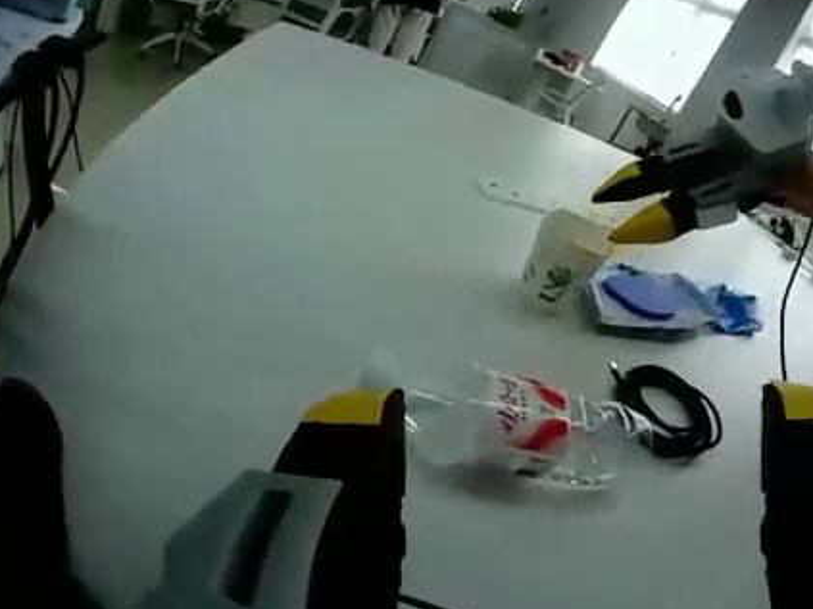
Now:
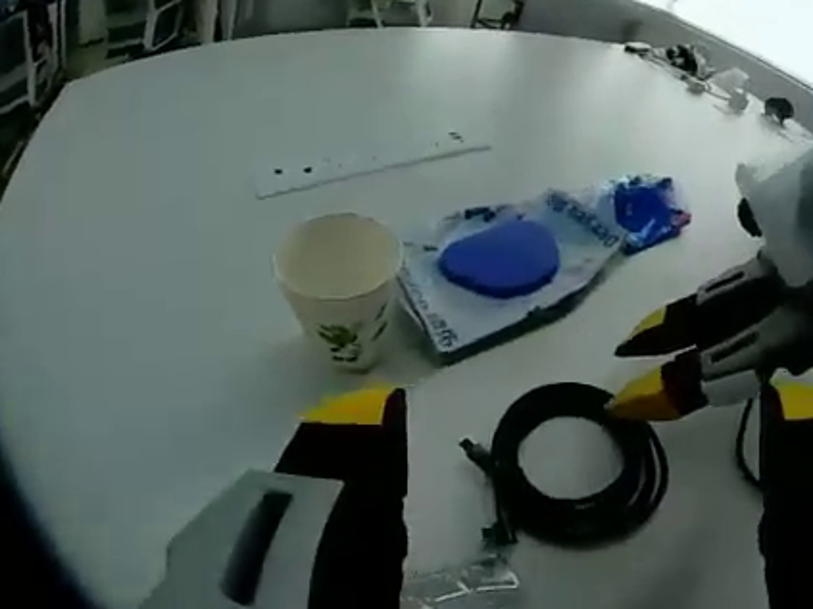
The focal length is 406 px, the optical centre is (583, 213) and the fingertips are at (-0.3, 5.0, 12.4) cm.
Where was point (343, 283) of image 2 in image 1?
[584, 240]
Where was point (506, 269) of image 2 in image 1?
[643, 301]
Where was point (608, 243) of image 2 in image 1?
[707, 313]
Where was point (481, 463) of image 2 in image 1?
[621, 379]
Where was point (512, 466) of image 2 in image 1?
[635, 392]
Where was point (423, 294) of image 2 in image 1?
[594, 291]
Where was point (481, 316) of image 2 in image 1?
[626, 317]
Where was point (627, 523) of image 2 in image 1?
[694, 450]
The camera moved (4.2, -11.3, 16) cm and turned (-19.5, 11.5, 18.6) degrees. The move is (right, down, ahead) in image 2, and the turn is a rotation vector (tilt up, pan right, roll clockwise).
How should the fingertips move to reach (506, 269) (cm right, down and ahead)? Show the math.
Match in image 1: (643, 301)
Lens distortion: small
With the camera's turn undone = (643, 301) rotated by (19.5, -11.5, -18.6) degrees = (564, 153)
Disparity in y = 153 − 269 = -116 px
Pixels from centre = 153 − 213 = -60 px
Depth = (focal length × move down − pixels from centre × move ahead) ÷ disparity = (406 × (-11.3) − (-60) × 16) ÷ (-116) = (-4587.8 − (-960)) ÷ (-116) = -3627.8 ÷ (-116) = 31.3 cm
Right of the camera ≈ -6.0 cm
Down from the camera ≈ 4.5 cm
From the fingertips = (right, down, depth) − fingertips = (-6.0, 4.5, 31.3) − (-0.3, 5.0, 12.4) = (-5.7, -0.5, 18.9) cm
Would the fingertips close on that exact spot? no
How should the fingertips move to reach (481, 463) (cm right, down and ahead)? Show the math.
Match in image 1: (621, 379)
Lens distortion: too large to triangulate
Estimated depth ≈ 18.0 cm
Right of the camera ≈ -5.4 cm
Down from the camera ≈ 13.3 cm
From the fingertips = (right, down, depth) − fingertips = (-5.4, 13.3, 18.0) − (-0.3, 5.0, 12.4) = (-5.1, 8.3, 5.6) cm
Would the fingertips close on that exact spot? no
